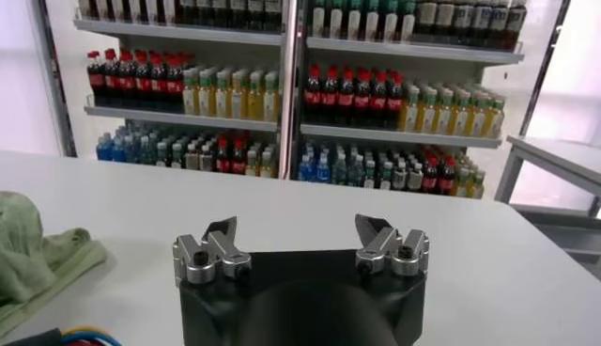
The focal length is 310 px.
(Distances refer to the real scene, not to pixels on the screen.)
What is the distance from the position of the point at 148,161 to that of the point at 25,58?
1359mm

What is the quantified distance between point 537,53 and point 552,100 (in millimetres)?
787

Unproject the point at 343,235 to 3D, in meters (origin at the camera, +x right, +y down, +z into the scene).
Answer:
(0.056, 0.083, 0.442)

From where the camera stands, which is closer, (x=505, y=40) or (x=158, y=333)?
(x=158, y=333)

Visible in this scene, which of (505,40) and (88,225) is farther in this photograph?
(505,40)

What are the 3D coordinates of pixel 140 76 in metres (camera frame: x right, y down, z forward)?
(-0.714, -0.436, 1.351)

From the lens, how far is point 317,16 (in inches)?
49.37

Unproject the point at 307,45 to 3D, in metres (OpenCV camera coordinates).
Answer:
(0.014, -0.529, 1.257)

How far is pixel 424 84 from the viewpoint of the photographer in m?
1.419

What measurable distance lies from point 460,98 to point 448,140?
0.181 meters

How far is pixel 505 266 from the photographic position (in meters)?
0.402

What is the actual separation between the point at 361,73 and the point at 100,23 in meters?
1.114

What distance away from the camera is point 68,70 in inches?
80.40

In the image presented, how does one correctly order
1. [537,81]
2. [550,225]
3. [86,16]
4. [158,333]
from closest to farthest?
[158,333] → [537,81] → [86,16] → [550,225]

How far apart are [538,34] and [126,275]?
5.357ft

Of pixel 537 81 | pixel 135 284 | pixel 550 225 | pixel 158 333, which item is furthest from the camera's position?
pixel 550 225

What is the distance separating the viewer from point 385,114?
136.1 cm

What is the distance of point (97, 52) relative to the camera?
1.371m

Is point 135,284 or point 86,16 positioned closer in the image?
point 135,284

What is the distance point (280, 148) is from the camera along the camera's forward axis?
51.73 inches

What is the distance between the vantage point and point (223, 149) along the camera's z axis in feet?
4.724

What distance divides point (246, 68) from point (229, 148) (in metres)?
0.442

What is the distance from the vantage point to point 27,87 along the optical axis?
206.1cm
